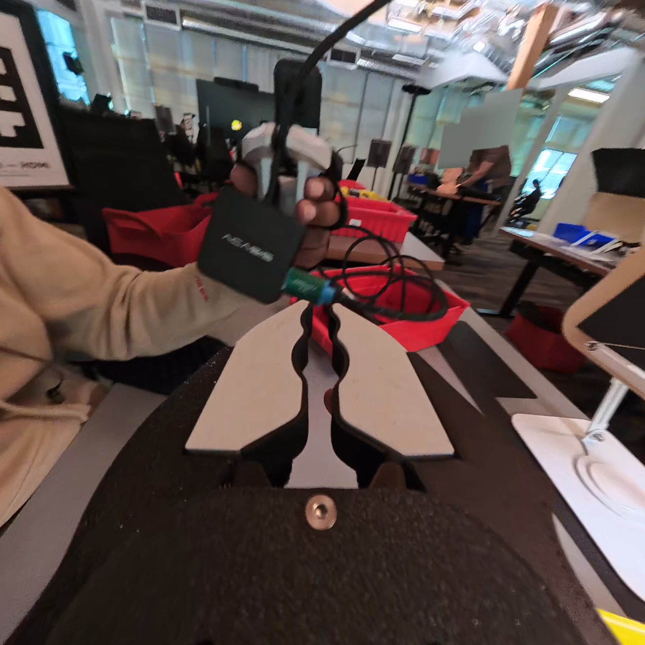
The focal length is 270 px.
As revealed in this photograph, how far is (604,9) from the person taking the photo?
273.1cm

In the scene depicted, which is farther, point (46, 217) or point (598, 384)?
point (46, 217)

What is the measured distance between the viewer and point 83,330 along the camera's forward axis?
1.119 feet

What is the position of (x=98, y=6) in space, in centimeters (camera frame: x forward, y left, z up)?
(429.1, 355.0, 501.5)

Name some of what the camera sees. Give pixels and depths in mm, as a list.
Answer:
- green-and-blue plug (307,286): 161 mm
- beige sleeve (104,314): 343 mm
- red bin (432,331): 529 mm
- black switch (249,244): 161 mm

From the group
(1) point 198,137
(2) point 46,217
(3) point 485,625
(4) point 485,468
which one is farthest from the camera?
(1) point 198,137

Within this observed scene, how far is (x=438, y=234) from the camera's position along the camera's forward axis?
3966mm

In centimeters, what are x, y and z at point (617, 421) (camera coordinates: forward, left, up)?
(149.7, -163.3, -54.9)

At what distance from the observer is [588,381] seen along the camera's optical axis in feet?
5.88

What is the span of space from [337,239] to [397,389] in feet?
3.00

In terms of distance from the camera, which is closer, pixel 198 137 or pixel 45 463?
pixel 45 463

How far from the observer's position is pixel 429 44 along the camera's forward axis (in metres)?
4.77

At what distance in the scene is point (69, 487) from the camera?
0.889 feet

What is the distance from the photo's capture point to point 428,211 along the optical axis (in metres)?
3.85

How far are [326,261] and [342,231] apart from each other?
17.6 cm

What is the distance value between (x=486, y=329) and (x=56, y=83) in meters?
1.06

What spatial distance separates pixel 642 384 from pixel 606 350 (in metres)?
0.05

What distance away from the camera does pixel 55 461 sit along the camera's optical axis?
289mm
